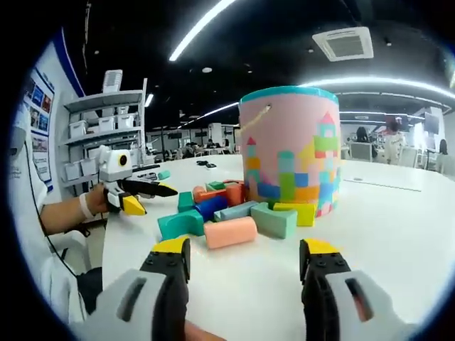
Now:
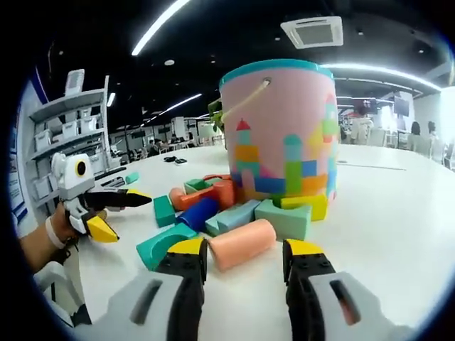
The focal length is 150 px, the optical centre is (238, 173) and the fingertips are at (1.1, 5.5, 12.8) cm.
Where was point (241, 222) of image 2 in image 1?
[236, 215]
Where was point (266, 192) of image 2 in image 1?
[265, 197]
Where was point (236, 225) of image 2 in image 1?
[232, 217]
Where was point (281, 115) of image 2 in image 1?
[278, 134]
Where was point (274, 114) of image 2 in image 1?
[273, 133]
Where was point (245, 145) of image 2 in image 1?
[252, 157]
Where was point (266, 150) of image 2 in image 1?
[266, 162]
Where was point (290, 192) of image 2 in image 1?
[284, 198]
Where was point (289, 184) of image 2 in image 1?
[283, 191]
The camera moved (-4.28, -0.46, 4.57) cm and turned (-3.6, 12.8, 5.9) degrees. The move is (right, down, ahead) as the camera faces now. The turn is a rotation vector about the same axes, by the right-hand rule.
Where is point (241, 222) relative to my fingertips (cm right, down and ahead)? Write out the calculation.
Match in image 1: (236, 215)
Lens distortion: small
With the camera's turn undone = (236, 215) rotated by (3.6, -12.8, -5.9) degrees = (206, 208)
Parallax in x = 206 − 241 = -35 px
Pixels from centre = 206 − 238 = -32 px
Depth = (focal length × move right − pixels from centre × move ahead) ÷ parallax = (150 × (-4.28) − (-32) × 4.57) ÷ (-35) = (-642 − (-146.24)) ÷ (-35) = -495.76 ÷ (-35) = 14.2 cm
Right of the camera ≈ 0.3 cm
Down from the camera ≈ 4.8 cm
From the fingertips = (right, down, depth) − fingertips = (0.3, 4.8, 14.2) − (1.1, 5.5, 12.8) = (-0.8, -0.7, 1.4) cm
Between the fingers? maybe
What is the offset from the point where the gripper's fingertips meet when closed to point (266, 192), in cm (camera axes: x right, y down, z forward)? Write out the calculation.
Match in image 1: (265, 197)
Lens distortion: small
With the camera's turn undone = (265, 197) rotated by (3.6, -12.8, -5.9) degrees = (233, 186)
Parallax in x = 233 − 266 = -33 px
Pixels from centre = 233 − 238 = -5 px
Depth = (focal length × move right − pixels from centre × move ahead) ÷ parallax = (150 × (-4.28) − (-5) × 4.57) ÷ (-33) = (-642 − (-22.85)) ÷ (-33) = -619.15 ÷ (-33) = 18.8 cm
Right of the camera = (x − centre x) × depth ÷ focal length = (266 − 238) × 18.8 ÷ 150 = 3.5 cm
Down from the camera = (y − centre y) × depth ÷ focal length = (192 − 173) × 18.8 ÷ 150 = 2.4 cm
From the fingertips = (right, down, depth) − fingertips = (3.5, 2.4, 18.8) − (1.1, 5.5, 12.8) = (2.4, -3.1, 6.0) cm
Between the fingers? no
